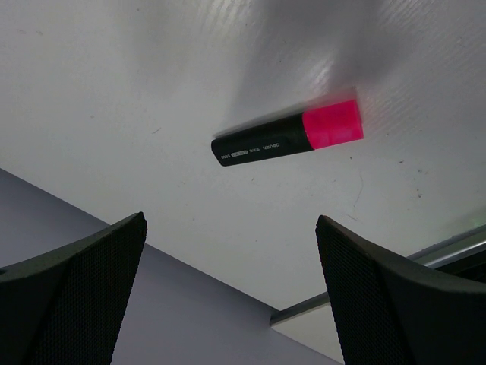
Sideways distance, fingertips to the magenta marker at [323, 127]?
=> 55 mm right
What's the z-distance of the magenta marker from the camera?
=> About 182 mm
